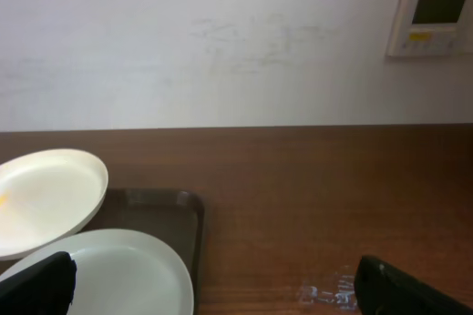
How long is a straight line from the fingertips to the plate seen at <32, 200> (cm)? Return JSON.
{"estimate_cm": 39.4}
